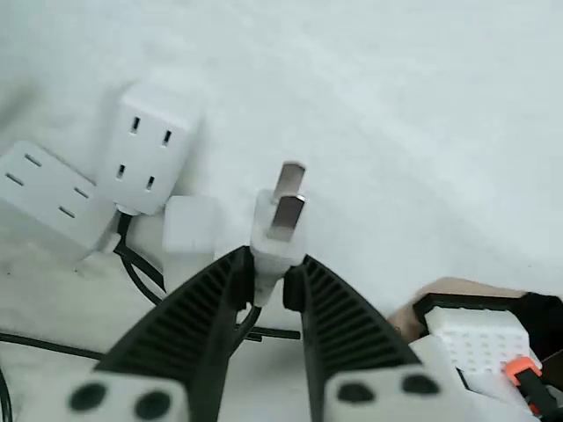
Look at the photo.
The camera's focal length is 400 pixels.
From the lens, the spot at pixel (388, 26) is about 15.2 centimeters away.
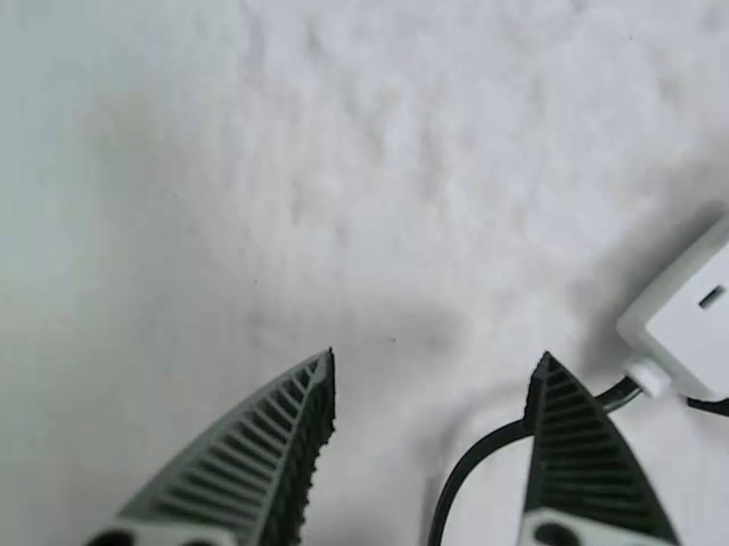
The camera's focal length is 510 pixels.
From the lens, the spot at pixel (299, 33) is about 17.5 centimeters away.
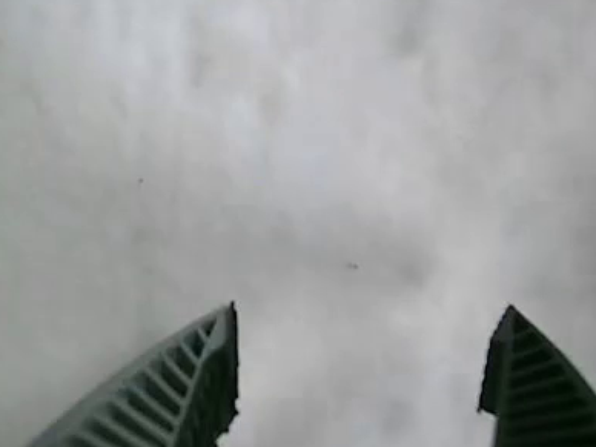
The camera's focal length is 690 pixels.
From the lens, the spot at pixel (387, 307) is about 14.7 centimeters away.
